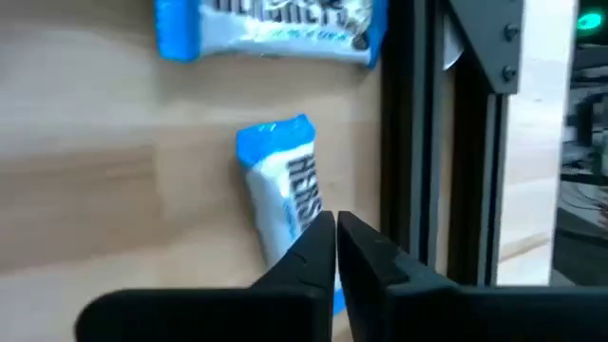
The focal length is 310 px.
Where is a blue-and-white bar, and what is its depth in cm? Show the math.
Pixel: (283, 205)
Edge pixels: (251, 199), (316, 181)
Apparent size = √((316 − 251)² + (199 − 181)²) = 67 px
True size ≈ 2.8 cm
Distance = focal length × true size ÷ apparent size = 310 × 2.8 ÷ 67 = 13.0 cm
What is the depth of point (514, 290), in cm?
3.5
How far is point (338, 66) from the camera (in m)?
0.135
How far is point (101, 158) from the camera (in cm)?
9.7
